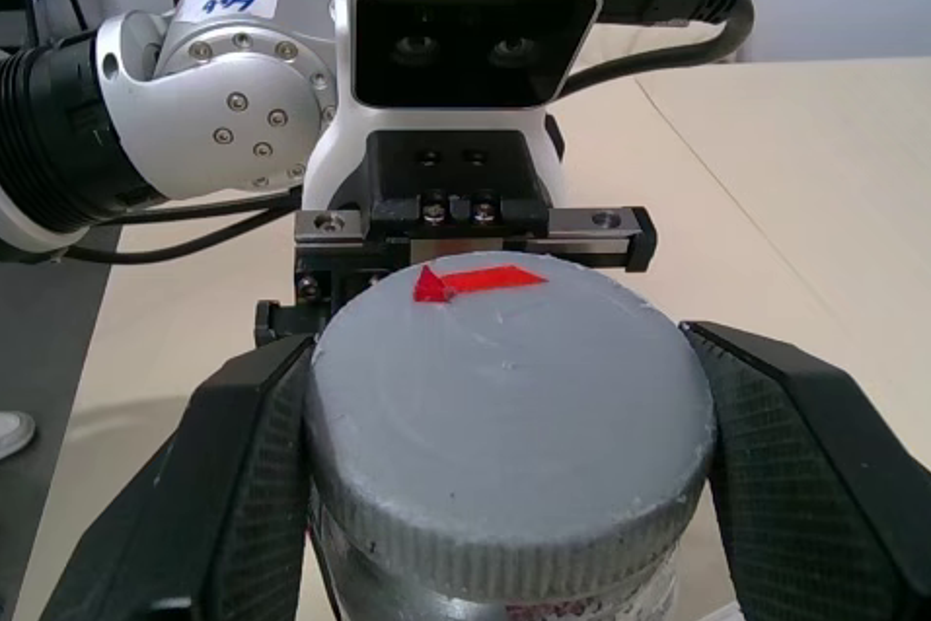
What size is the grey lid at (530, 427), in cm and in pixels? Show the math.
Physical size ≈ 4.5 cm
Endpoints: (310, 427), (711, 427)
Size in the image = 711 - 310 = 401 px
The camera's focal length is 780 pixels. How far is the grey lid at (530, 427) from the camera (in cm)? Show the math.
Depth = focal length · physical size / size in the image = 780 · 4.5 / 401 = 8.8 cm
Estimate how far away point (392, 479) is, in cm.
7.9
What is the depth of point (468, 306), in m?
0.102
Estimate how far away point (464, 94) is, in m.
0.162
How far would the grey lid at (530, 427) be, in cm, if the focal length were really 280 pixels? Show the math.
Depth = focal length · physical size / size in the image = 280 · 4.5 / 401 = 3.1 cm
